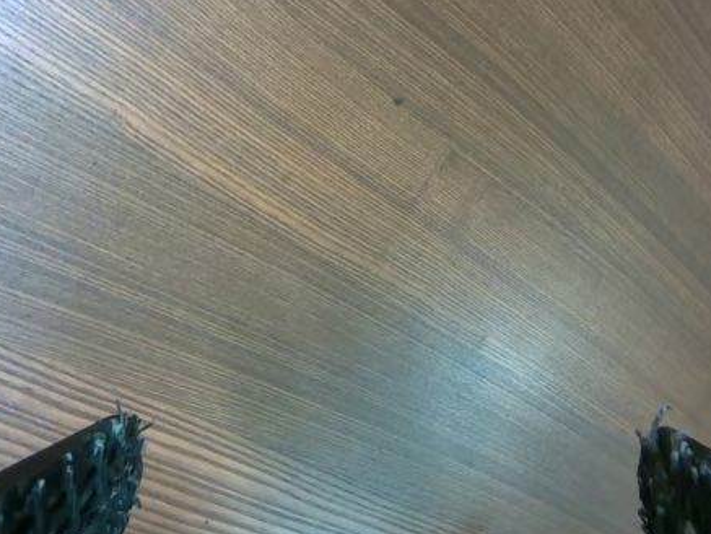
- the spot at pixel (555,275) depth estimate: 381 mm.
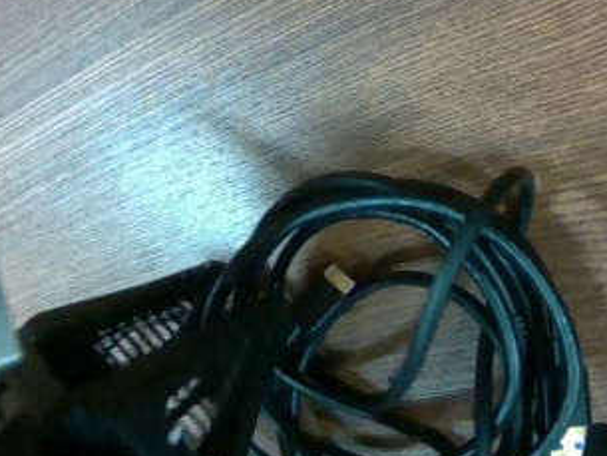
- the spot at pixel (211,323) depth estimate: 246 mm.
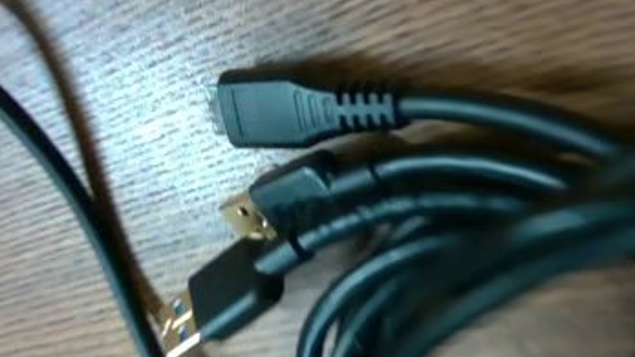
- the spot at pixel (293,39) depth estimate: 119 mm.
